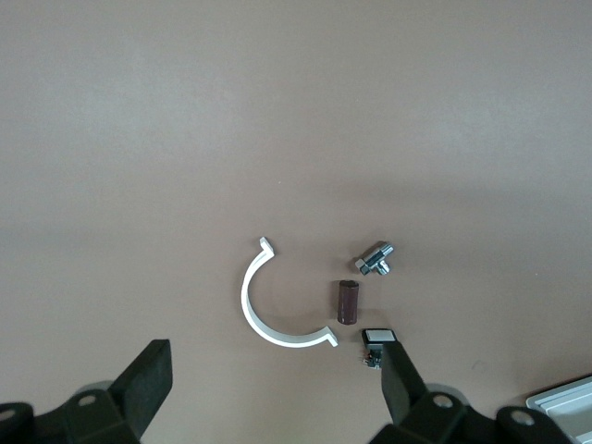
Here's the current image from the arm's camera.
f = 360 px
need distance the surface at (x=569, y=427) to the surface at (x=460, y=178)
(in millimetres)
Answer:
455 mm
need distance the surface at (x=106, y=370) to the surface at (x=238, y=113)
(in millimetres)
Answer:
445 mm
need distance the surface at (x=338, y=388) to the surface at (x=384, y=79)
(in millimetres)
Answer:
483 mm
